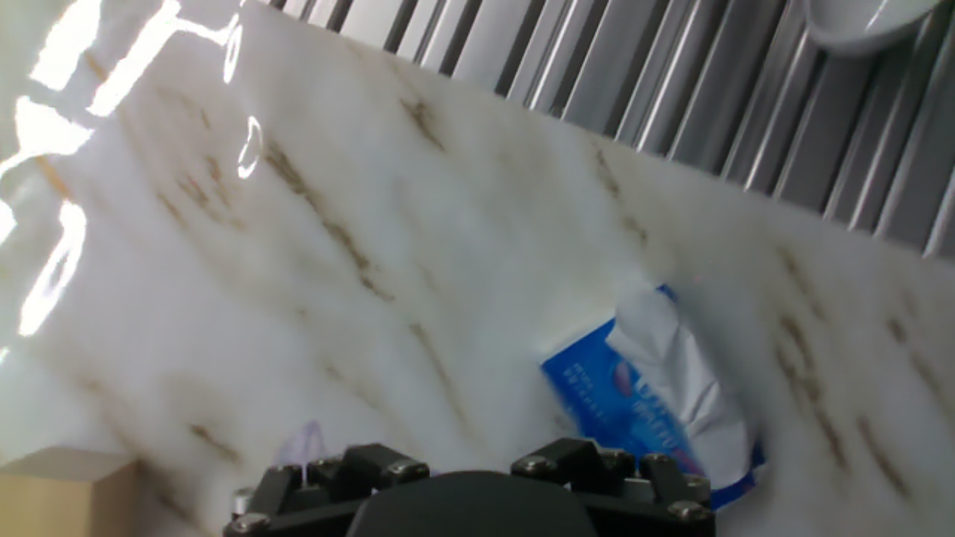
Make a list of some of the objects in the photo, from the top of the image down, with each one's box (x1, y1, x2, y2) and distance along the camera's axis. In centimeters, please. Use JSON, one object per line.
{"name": "metal dish rack", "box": [270, 0, 955, 260], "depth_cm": 46.5}
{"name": "crumpled white tissue", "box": [607, 286, 754, 489], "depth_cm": 39.3}
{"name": "blue tissue pack", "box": [540, 319, 764, 509], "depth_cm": 40.2}
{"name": "cardboard box", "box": [0, 448, 139, 537], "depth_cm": 37.2}

